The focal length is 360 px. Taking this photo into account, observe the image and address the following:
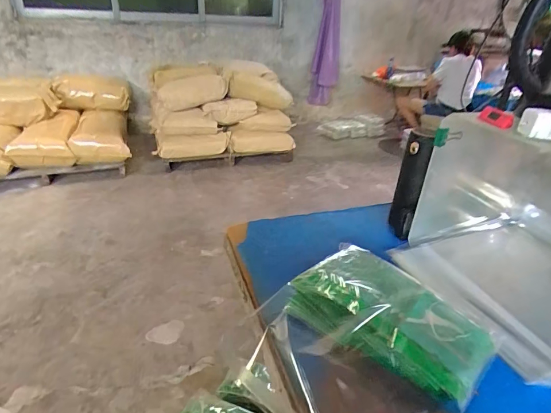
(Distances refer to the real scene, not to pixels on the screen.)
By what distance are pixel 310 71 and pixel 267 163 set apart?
2.279ft

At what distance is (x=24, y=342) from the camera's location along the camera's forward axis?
1487mm

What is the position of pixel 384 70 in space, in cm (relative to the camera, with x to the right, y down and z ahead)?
(75.2, -94.2, 247.8)

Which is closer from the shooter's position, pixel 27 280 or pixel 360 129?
pixel 27 280

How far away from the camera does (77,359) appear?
1.391 m

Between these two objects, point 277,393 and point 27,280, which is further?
point 27,280

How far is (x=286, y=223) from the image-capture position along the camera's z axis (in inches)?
30.77

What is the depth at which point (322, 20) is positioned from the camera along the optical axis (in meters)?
1.918

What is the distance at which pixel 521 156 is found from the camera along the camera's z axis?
719 millimetres

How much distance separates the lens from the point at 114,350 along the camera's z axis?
1407 millimetres

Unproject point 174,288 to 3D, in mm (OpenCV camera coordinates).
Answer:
(-495, 405, 1763)

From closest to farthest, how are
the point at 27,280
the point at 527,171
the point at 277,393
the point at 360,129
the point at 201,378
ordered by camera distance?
the point at 277,393 < the point at 527,171 < the point at 201,378 < the point at 27,280 < the point at 360,129

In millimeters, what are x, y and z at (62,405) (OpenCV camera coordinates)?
(-718, 669, 1207)

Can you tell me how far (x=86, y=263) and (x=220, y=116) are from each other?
138.6 cm

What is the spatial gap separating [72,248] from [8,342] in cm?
59.3

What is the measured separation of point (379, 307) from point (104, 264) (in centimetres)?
176.2

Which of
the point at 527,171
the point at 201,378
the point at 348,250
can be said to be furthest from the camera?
the point at 201,378

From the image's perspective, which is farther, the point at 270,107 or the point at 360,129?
the point at 360,129

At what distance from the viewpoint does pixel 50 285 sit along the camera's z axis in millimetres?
1691

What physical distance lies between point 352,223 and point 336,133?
6.421 feet

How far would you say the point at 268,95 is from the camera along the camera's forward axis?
2.269 m

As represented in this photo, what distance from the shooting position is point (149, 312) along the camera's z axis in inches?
62.26

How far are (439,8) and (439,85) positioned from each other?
470 mm
